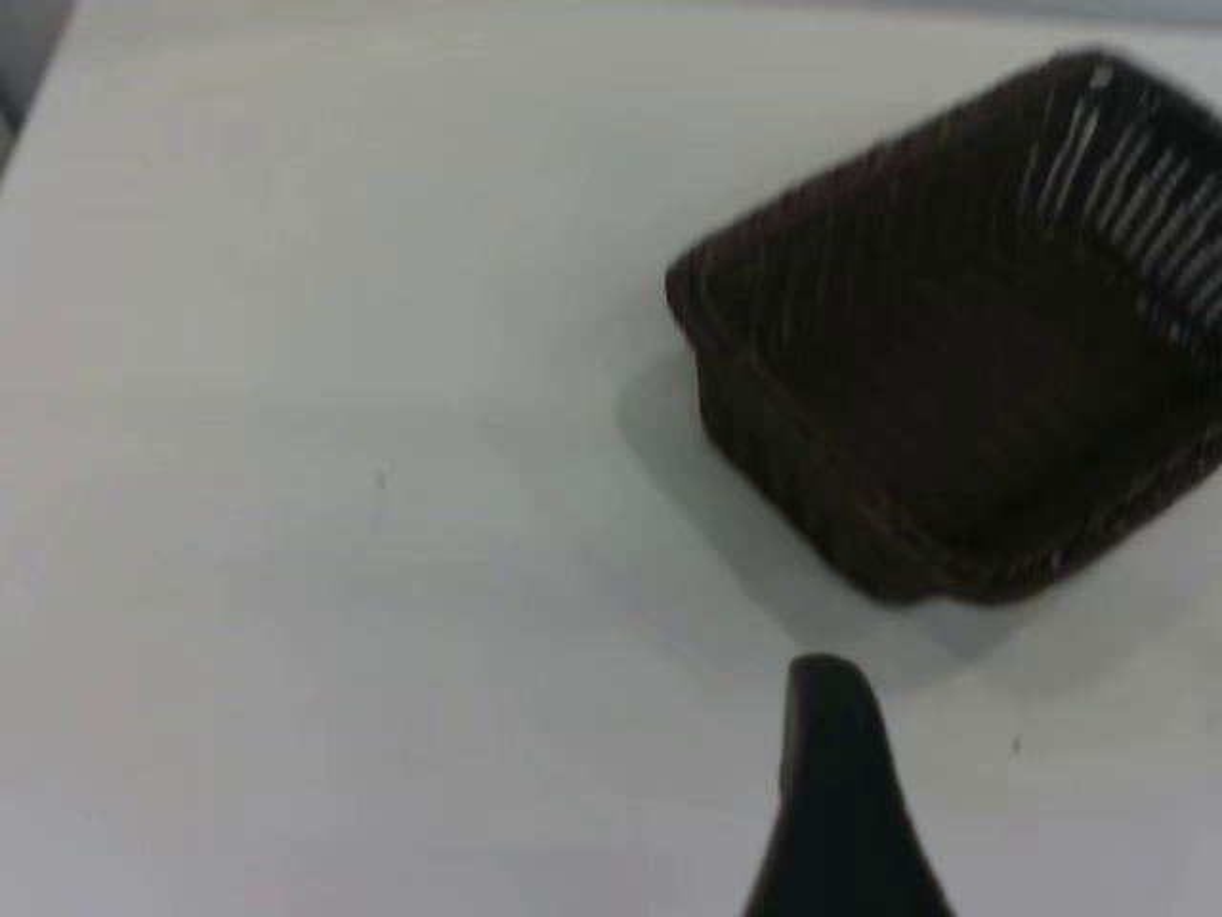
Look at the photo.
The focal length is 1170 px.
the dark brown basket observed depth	58 centimeters.
